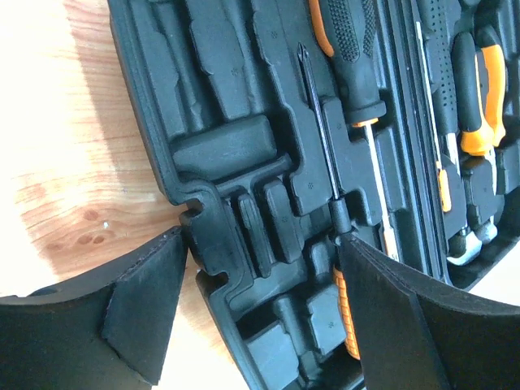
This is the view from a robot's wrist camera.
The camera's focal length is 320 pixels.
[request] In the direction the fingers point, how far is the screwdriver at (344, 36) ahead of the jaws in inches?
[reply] About 3.3 in.
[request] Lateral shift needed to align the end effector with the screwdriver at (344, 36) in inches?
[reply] It's 1.5 in right.
